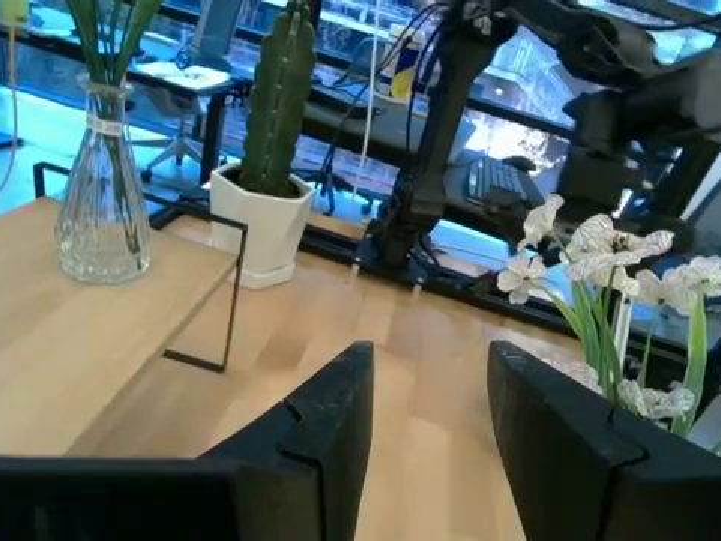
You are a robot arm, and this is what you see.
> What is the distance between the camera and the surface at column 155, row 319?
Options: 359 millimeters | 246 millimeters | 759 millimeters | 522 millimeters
359 millimeters
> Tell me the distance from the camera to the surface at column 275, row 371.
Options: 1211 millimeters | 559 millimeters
559 millimeters
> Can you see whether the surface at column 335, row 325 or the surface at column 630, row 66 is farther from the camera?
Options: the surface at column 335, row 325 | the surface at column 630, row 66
the surface at column 335, row 325
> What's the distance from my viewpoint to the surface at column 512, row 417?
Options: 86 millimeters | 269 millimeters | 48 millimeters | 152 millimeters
86 millimeters
